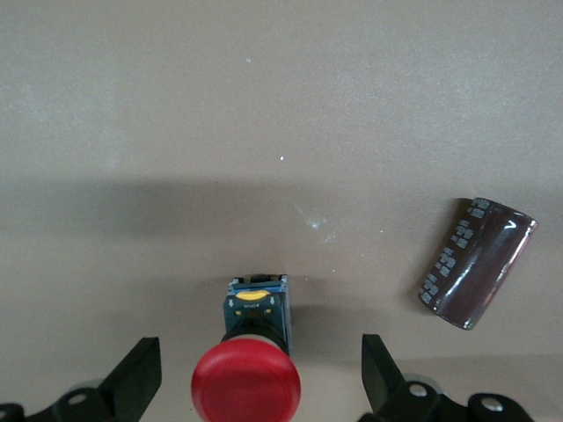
Give me the range from the camera to the spot at pixel (271, 43).
Answer:
roughly 16.7 centimeters
How much distance separates the camera from the spot at pixel (102, 87)?
Answer:
roughly 17.1 centimeters
how far away is the spot at pixel (144, 107) from the camera in this shot
Answer:
roughly 17.2 centimeters
Say the depth of the spot at pixel (107, 29).
Answer:
roughly 16.6 centimeters
How far back from the lens is the spot at pixel (259, 315)?
Answer:
roughly 14.9 centimeters
Length of the straight line joining the spot at pixel (259, 315) and the spot at pixel (102, 87)?
Answer:
roughly 13.7 centimeters
